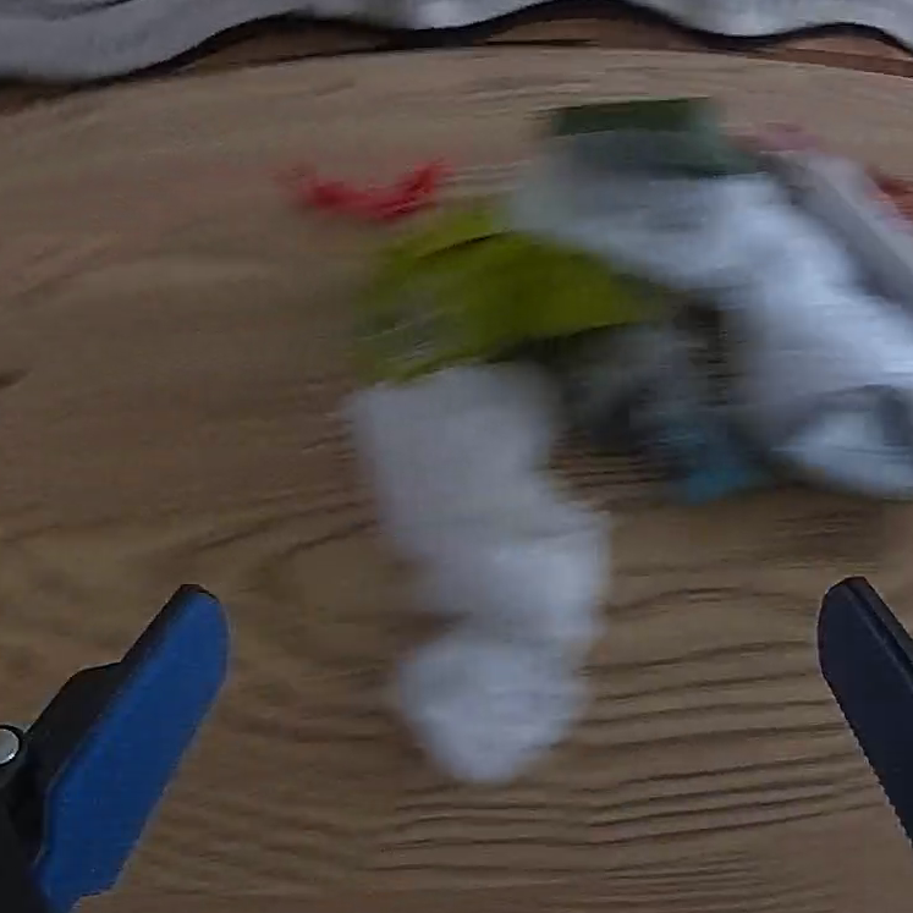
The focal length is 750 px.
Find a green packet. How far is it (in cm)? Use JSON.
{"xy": [467, 290], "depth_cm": 24.5}
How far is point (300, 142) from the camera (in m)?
0.388
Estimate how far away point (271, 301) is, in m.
0.297
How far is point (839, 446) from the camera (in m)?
0.209
